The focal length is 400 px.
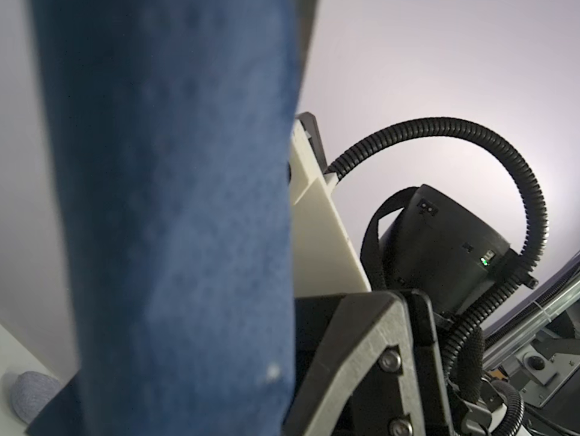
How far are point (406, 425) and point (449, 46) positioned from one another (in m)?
0.604

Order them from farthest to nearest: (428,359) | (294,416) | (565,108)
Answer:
(565,108), (428,359), (294,416)

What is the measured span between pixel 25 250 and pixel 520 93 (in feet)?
2.590

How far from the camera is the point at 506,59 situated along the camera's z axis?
0.662 meters

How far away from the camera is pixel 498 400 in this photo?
28.4 centimetres

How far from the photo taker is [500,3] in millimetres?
635

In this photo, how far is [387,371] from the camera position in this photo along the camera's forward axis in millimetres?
155

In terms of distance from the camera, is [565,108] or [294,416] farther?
[565,108]

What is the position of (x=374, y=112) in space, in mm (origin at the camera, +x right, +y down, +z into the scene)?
(122, -151, 633)

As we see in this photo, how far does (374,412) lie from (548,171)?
72.0cm

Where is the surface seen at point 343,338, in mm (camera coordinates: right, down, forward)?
(17, 37, 142)

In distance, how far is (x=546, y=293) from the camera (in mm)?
802

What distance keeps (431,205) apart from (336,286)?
0.275ft

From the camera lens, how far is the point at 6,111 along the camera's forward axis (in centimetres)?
50.2

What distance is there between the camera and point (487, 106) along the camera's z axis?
67.6cm

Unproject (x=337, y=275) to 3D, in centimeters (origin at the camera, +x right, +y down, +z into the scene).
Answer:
(2.0, 2.4, 19.4)

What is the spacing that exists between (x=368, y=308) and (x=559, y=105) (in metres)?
0.709

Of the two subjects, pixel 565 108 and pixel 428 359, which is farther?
pixel 565 108

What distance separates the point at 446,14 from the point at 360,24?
131 mm

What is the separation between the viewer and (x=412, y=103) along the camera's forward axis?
0.644m

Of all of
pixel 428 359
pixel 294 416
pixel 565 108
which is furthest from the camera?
pixel 565 108

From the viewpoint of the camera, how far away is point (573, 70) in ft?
2.282
